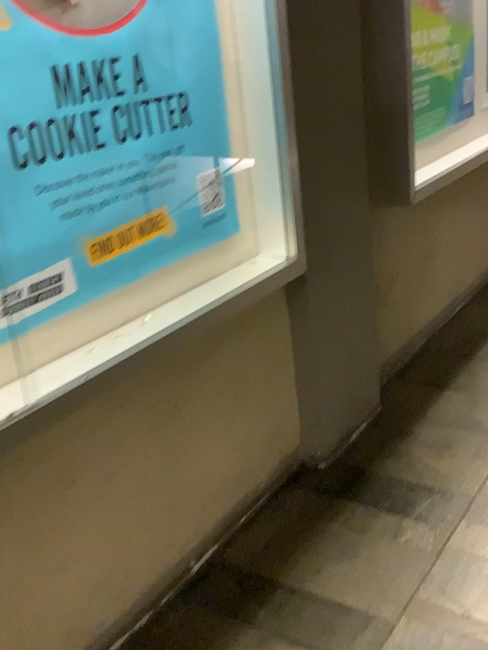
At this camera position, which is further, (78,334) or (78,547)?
(78,547)

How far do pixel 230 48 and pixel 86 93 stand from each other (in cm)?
51

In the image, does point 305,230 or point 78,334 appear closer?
point 78,334

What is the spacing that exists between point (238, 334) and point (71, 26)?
1.00 m

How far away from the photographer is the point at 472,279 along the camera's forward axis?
3.93 metres

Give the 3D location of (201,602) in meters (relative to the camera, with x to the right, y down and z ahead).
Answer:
(-0.11, 0.71, 2.07)

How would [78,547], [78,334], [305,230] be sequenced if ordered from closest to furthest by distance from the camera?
[78,334] < [78,547] < [305,230]

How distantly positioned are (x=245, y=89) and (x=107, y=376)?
2.63ft

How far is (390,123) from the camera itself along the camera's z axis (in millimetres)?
2640

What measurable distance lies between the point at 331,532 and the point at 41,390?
1.13m

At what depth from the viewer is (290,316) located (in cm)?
242

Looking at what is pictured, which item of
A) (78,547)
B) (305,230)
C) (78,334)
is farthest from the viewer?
(305,230)

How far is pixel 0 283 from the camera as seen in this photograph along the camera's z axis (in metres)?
1.50

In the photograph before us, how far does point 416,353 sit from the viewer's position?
3333mm

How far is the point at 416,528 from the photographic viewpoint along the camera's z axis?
2.25 metres

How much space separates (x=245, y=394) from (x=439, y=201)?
155cm

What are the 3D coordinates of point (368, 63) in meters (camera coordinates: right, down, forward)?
(0.40, -0.84, 2.50)

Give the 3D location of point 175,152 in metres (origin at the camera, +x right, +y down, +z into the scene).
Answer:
(-0.16, -0.41, 1.86)

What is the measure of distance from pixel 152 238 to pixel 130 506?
66cm

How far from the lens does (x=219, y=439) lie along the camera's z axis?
2249 mm

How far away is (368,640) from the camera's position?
1.89m

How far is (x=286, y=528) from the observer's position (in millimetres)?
2328

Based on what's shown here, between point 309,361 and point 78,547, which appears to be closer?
point 78,547
